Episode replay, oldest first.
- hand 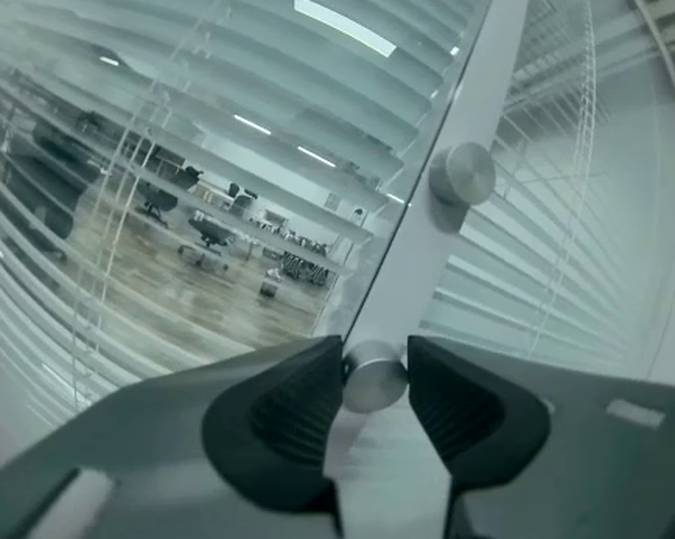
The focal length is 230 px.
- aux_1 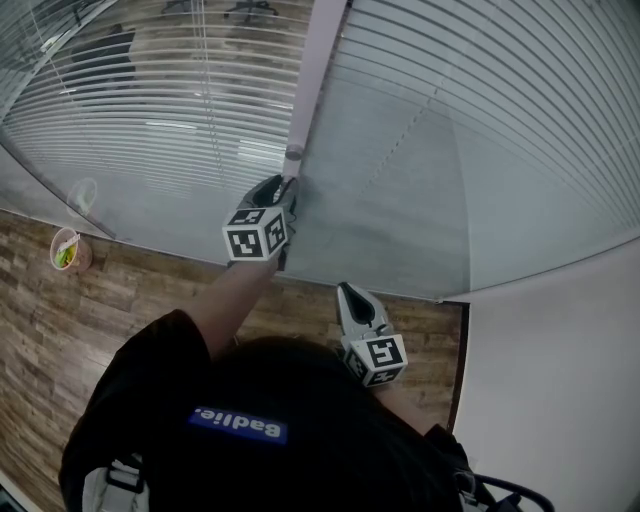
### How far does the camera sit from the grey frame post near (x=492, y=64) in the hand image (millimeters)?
73

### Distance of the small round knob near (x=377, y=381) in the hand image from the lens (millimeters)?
93

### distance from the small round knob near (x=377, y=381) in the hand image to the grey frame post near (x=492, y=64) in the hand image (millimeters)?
160

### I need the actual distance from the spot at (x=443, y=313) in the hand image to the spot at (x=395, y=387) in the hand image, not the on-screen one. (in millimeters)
68

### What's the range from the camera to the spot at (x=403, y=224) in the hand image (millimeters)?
94

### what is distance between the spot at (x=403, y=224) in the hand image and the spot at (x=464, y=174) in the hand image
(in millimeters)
33

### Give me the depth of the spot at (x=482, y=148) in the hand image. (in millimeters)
80

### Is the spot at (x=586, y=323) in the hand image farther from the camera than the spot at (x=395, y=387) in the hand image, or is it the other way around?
spot at (x=586, y=323) in the hand image

